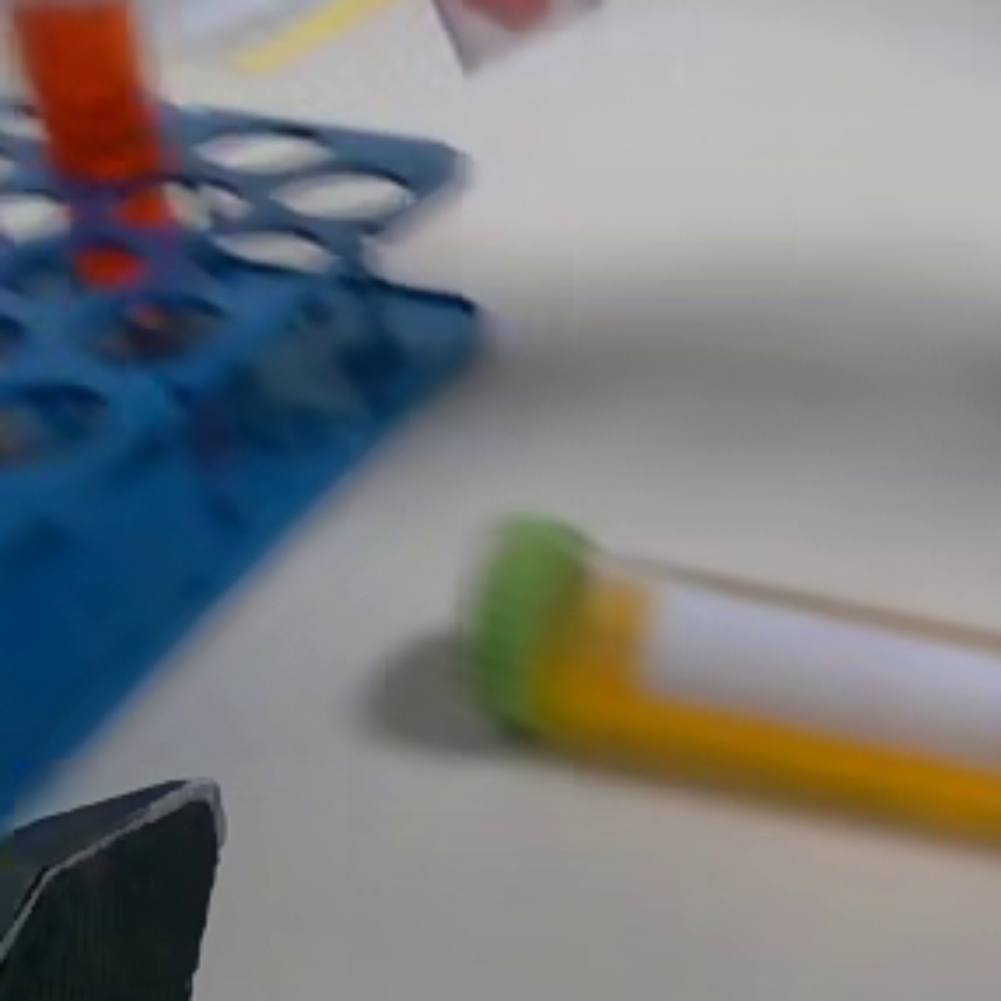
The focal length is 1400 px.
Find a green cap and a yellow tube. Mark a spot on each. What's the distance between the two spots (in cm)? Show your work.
Green cap: pixel (540, 561), depth ≈ 22.0 cm
Yellow tube: pixel (670, 670), depth ≈ 21.3 cm
Gap across the image ≈ 2.6 cm
Depth gap = 22.0 - 21.3 = 0.7 cm
Distance = √(gap across the image² + depth gap²) = √(2.6² + 0.7²) = 2.7 cm
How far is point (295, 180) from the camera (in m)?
0.302
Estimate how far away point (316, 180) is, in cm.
30.5
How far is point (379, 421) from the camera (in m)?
0.305
